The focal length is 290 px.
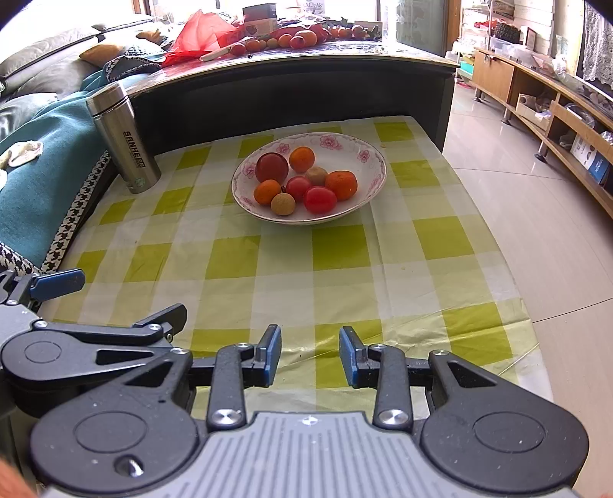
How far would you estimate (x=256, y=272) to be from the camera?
0.281m

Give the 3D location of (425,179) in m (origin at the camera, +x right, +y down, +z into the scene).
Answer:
(0.150, -0.111, 0.335)

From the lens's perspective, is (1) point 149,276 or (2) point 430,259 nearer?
(2) point 430,259

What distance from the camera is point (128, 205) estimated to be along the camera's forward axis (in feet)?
1.261

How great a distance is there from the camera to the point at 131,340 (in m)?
0.114

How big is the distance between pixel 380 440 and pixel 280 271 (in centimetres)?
23.5

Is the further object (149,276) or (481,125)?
(481,125)

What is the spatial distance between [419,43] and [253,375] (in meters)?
3.119

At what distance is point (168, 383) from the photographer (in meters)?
0.066

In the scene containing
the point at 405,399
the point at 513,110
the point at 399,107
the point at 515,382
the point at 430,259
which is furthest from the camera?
the point at 513,110

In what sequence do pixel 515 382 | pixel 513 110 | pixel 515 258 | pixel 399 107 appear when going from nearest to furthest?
pixel 515 382 → pixel 399 107 → pixel 515 258 → pixel 513 110

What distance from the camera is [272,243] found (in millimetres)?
303

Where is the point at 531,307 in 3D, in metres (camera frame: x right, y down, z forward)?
(0.536, 0.100, 0.528)

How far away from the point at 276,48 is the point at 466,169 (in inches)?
30.48

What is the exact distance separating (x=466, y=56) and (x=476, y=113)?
702mm

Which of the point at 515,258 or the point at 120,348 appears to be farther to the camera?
the point at 515,258

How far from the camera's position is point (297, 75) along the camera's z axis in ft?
1.241

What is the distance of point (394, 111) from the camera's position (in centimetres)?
43.2

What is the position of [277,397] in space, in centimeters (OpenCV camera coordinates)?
(-2.5, 10.1, 20.4)

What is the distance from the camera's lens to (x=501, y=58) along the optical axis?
100.0 cm

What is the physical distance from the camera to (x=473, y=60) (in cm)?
138.9

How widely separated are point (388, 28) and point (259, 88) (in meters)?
2.624

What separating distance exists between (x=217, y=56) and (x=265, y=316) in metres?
0.559
